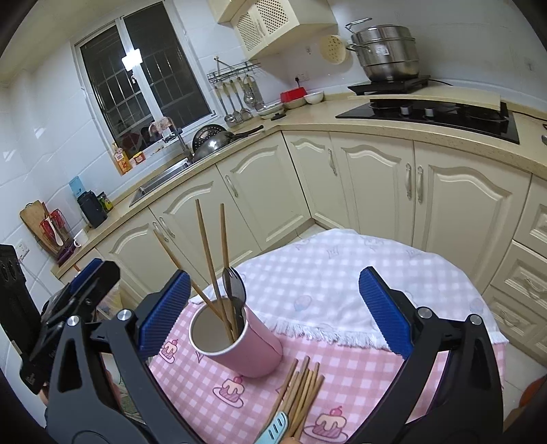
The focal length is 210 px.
Input: depth from camera for the surface at column 355, row 299
a: 10.9 inches
b: 20.0 inches
Output: a
Input: depth from camera for the surface at column 394, row 72
a: 61.9 inches
b: 38.4 inches
c: 23.9 inches
d: 14.8 inches
Output: c
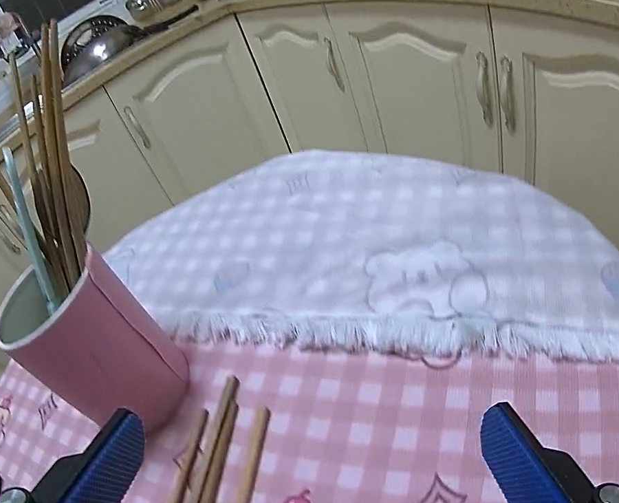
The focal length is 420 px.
Input: depth from camera for the surface at column 91, row 188
a: 42.0 inches
b: 27.6 inches
Output: a
Input: depth from camera for the surface at column 37, row 40
a: 24.9 inches
b: 14.2 inches
c: 43.6 inches
d: 76.4 inches
Output: c
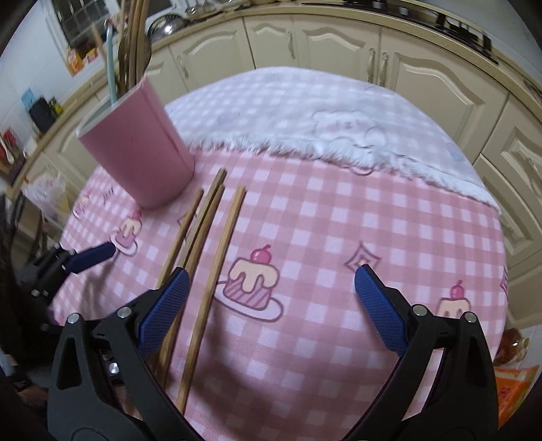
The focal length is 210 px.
Input: depth from camera for the surface at column 284, row 84
a: 10.4 inches
b: 44.7 inches
c: 21.6 inches
Output: a
Input: depth from camera for the surface at column 285, row 149
a: 7.5 inches
b: 3.5 inches
Output: a
